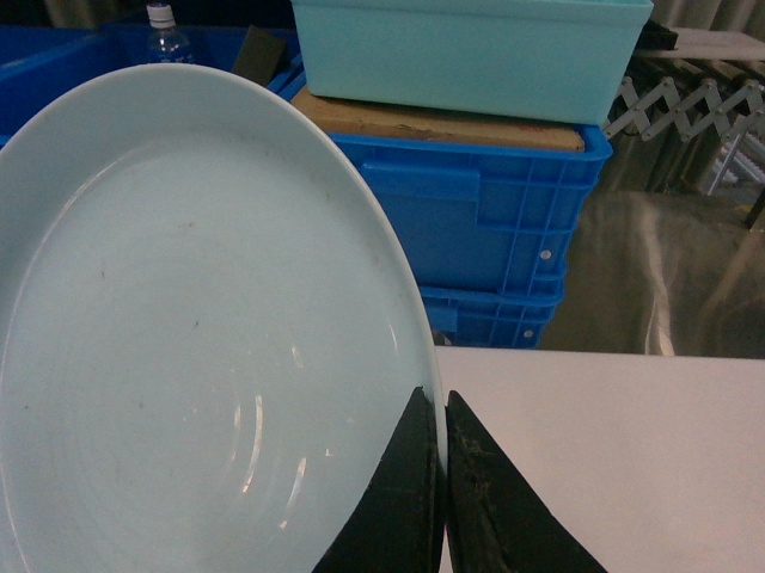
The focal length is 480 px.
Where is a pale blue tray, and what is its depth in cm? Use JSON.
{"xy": [203, 347], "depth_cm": 12.9}
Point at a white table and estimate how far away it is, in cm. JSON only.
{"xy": [623, 442], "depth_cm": 43.6}
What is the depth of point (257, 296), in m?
0.12
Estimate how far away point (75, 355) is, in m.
0.14
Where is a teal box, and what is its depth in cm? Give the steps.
Position in the image: (466, 54)
Edge pixels: (305, 62), (628, 62)
Apparent span = 628 − 305 = 323 px
Physical span ≈ 29.6 cm
Depth = focal length × physical span / apparent span = 480 × 29.6 / 323 = 44.0 cm
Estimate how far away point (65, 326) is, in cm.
14.6
